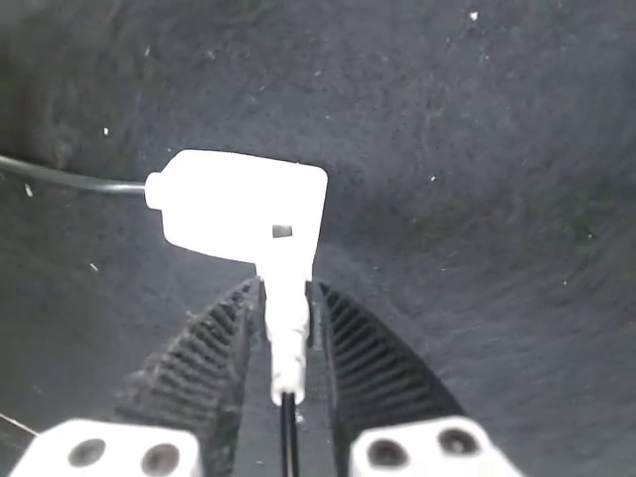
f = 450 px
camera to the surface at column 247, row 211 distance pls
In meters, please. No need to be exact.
The surface at column 247, row 211 sits 0.14 m from the camera.
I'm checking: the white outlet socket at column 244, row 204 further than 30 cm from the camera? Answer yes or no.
no
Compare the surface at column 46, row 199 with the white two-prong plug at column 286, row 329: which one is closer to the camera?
Measured from the camera, the closer of the surface at column 46, row 199 and the white two-prong plug at column 286, row 329 is the white two-prong plug at column 286, row 329.
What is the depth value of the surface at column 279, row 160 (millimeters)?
Looking through the camera, the surface at column 279, row 160 is about 145 mm away.
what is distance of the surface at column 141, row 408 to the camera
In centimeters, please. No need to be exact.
The range from the camera to the surface at column 141, row 408 is 8 cm.
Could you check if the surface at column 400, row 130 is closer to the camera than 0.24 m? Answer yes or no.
yes
